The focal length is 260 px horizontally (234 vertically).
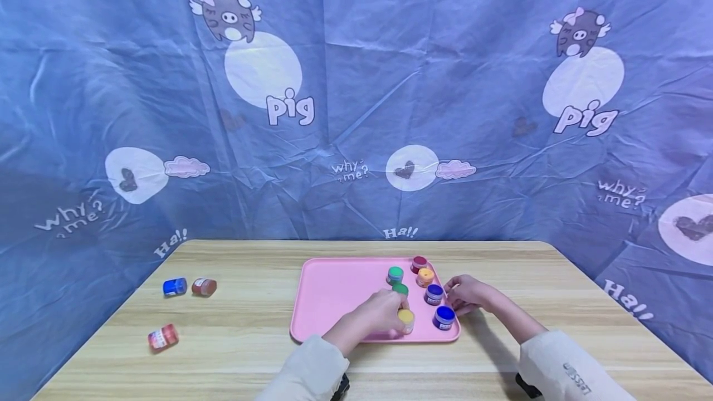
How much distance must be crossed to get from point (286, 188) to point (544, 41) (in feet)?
1.97

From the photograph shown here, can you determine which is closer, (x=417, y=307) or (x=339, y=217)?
(x=417, y=307)

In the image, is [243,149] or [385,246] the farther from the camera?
[385,246]

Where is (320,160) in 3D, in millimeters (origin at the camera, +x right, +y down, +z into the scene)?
(-71, -104, 595)

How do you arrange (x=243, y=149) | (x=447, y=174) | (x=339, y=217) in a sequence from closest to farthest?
(x=243, y=149) → (x=447, y=174) → (x=339, y=217)

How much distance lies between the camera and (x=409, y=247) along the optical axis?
688 mm

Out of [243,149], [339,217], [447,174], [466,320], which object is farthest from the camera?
[339,217]

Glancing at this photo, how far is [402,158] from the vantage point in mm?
606

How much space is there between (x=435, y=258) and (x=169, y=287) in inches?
23.13

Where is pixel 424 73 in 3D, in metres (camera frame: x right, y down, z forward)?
(0.144, -0.277, 0.503)

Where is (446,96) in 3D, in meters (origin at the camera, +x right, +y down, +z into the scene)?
(0.196, -0.238, 0.531)

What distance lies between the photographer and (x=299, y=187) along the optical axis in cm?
63.2

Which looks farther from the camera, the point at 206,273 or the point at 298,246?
the point at 298,246

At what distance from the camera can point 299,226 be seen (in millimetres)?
694

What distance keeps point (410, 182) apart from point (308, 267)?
1.086 ft

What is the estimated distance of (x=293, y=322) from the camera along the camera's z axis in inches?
18.46

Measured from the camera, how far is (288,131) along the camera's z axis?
1.818 ft

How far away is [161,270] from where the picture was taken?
591mm

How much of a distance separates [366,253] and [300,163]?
29.9 centimetres

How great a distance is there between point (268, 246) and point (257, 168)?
23.7cm

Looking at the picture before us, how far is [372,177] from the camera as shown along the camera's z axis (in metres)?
0.63

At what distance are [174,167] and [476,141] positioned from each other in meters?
0.67

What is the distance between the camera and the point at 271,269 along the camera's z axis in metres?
0.60
